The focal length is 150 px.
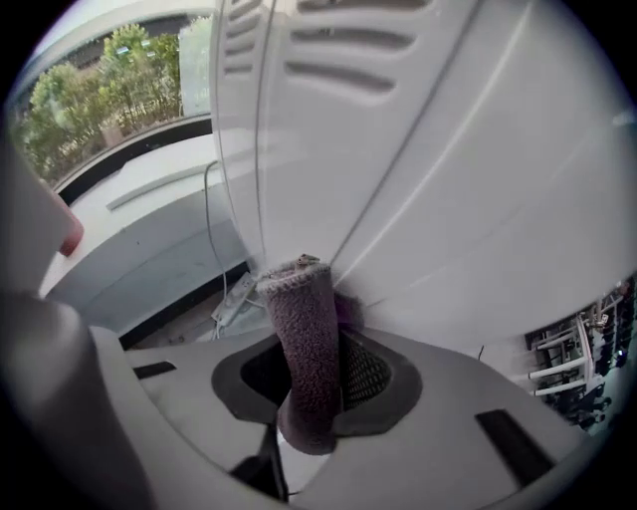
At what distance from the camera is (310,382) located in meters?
0.070

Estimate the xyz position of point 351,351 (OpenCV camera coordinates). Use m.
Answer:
(0.018, 0.057, 0.076)

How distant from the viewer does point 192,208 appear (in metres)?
0.217

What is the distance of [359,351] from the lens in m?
0.070

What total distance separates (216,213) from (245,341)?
28.3 cm

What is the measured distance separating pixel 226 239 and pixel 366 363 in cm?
36.5

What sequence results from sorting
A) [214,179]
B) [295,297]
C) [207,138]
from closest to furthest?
1. [295,297]
2. [214,179]
3. [207,138]

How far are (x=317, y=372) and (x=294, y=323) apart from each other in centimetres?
3.5

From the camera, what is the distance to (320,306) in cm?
7.0

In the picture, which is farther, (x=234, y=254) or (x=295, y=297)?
(x=234, y=254)

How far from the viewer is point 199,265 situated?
316 millimetres

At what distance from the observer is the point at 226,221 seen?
290 mm

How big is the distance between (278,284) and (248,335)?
41 mm

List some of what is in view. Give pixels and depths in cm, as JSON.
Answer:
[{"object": "rolled mauve cloth", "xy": [304, 320], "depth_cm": 6.7}]

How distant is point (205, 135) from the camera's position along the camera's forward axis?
294mm

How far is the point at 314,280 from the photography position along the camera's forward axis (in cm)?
6.8

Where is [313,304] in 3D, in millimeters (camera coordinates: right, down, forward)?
(-3, 25, 68)

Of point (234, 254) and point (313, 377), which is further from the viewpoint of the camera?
point (234, 254)
